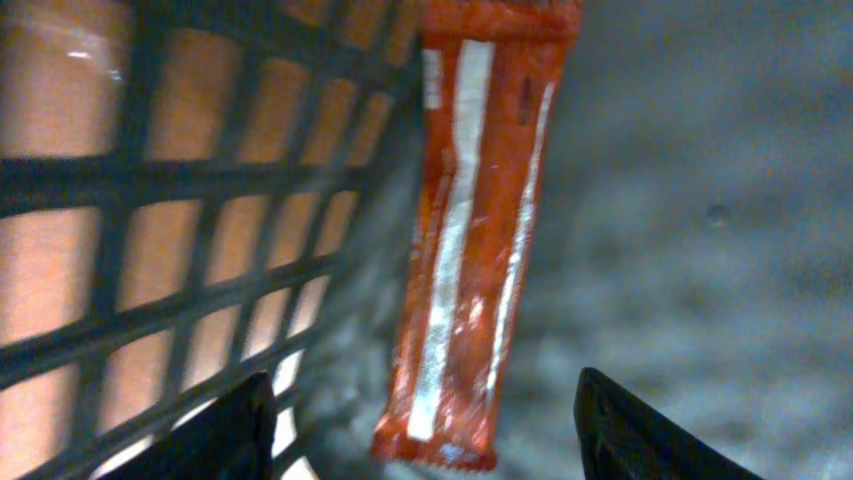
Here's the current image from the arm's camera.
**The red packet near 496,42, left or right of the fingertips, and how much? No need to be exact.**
Right by 2 cm.

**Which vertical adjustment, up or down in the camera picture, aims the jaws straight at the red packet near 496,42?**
Up.

